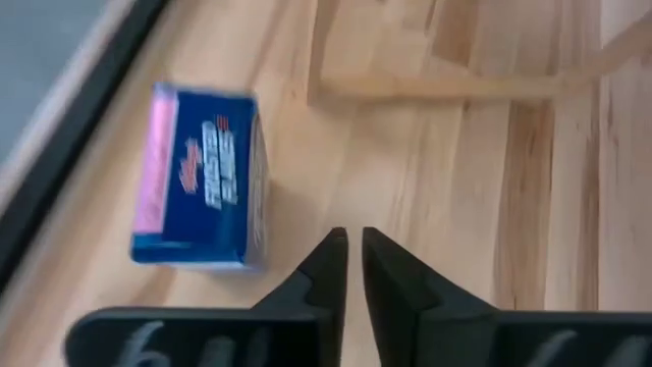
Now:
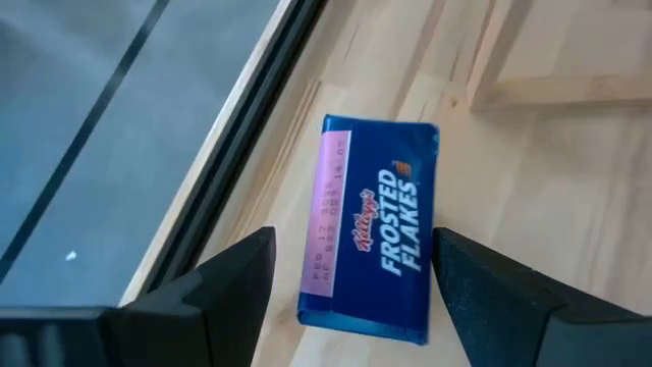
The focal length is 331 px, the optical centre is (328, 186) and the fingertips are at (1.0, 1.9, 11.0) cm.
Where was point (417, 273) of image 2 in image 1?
[234, 205]
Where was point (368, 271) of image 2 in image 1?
[197, 208]
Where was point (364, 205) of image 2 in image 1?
[189, 151]
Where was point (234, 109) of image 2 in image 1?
[73, 91]
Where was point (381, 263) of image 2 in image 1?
[205, 197]
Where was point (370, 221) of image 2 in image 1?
[194, 165]
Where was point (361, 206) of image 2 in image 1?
[186, 153]
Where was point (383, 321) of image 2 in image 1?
[211, 246]
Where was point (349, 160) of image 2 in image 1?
[177, 120]
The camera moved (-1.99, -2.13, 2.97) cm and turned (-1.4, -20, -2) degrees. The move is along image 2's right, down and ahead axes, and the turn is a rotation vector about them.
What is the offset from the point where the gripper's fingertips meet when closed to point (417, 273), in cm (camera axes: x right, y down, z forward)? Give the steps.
Match in image 1: (234, 205)
Lens distortion: small
Without the rotation = (234, 205) rotated by (1.4, 20, 2) degrees = (352, 195)
Parallax in y = 195 − 273 = -78 px
Pixels from centre = 195 − 186 = 9 px
Depth = (focal length × move down − pixels from centre × move ahead) ÷ parallax = (331 × (-2.13) − 9 × 2.97) ÷ (-78) = (-705.03 − 26.73) ÷ (-78) = -731.76 ÷ (-78) = 9.4 cm
Right of the camera = (x − centre x) × depth ÷ focal length = (417 − 328) × 9.4 ÷ 331 = 2.5 cm
Down from the camera = (y − centre y) × depth ÷ focal length = (273 − 186) × 9.4 ÷ 331 = 2.5 cm
Offset = (right, down, depth) − fingertips = (2.5, 2.5, 9.4) − (1.0, 1.9, 11.0) = (1.5, 0.6, -1.6) cm
Between the fingers? yes
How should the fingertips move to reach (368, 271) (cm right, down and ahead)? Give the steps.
Match in image 1: (197, 208)
Lens distortion: small
Without the rotation = (197, 208) rotated by (1.4, 20, 2) degrees = (318, 196)
Parallax in y = 196 − 271 = -75 px
Pixels from centre = 196 − 186 = 10 px
Depth = (focal length × move down − pixels from centre × move ahead) ÷ parallax = (331 × (-2.13) − 10 × 2.97) ÷ (-75) = (-705.03 − 29.7) ÷ (-75) = -734.73 ÷ (-75) = 9.8 cm
Right of the camera = (x − centre x) × depth ÷ focal length = (368 − 328) × 9.8 ÷ 331 = 1.2 cm
Down from the camera = (y − centre y) × depth ÷ focal length = (271 − 186) × 9.8 ÷ 331 = 2.5 cm
Offset = (right, down, depth) − fingertips = (1.2, 2.5, 9.8) − (1.0, 1.9, 11.0) = (0.2, 0.6, -1.2) cm
Between the fingers? yes
